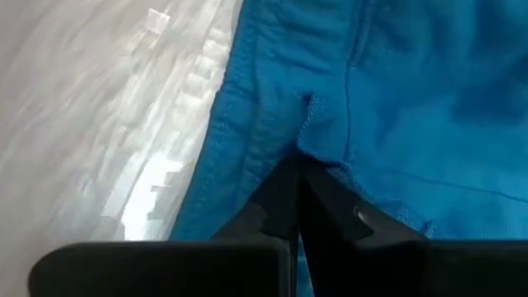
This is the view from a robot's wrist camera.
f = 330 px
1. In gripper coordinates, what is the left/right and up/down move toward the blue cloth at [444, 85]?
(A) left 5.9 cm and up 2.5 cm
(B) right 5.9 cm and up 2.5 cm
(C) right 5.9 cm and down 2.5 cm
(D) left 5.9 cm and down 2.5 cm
(B)
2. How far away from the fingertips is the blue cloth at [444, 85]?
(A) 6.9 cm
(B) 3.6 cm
(A)
